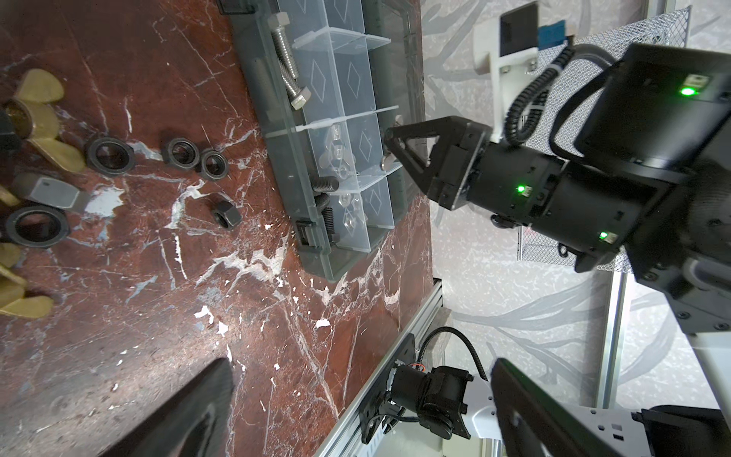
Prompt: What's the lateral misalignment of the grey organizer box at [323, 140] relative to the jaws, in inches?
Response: 1.7 in to the left.

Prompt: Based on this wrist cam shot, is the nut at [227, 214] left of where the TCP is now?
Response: Yep.

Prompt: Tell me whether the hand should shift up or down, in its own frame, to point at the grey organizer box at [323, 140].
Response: Up.

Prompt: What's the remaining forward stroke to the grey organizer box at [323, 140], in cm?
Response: 23.0 cm.

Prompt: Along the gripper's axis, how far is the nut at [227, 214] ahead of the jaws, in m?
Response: 0.125 m.

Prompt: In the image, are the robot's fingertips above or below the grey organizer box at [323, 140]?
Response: Below.

